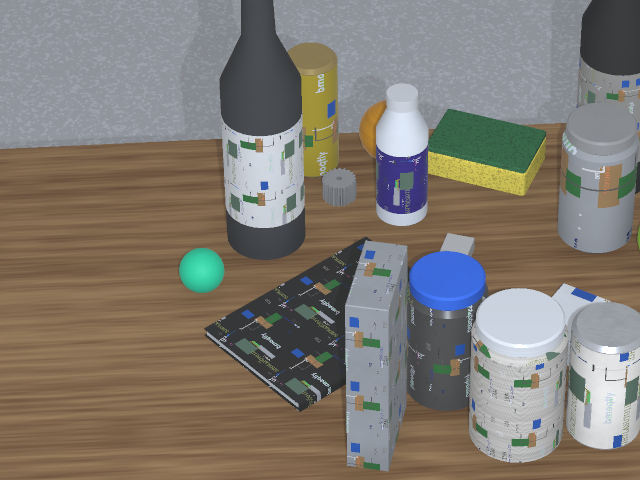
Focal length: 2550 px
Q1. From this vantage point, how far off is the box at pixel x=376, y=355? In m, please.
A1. Looks like 2.14 metres.

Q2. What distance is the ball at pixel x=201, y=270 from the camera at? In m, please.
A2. Close to 2.38 metres.

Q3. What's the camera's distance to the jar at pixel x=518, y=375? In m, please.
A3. It's 2.16 metres away.

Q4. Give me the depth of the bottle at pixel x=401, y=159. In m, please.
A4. It's 2.43 metres away.

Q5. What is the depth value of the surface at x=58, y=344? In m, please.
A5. It's 2.36 metres away.

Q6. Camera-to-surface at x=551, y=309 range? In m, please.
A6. Roughly 2.18 metres from the viewpoint.

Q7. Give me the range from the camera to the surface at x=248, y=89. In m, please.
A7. About 2.33 metres from the camera.

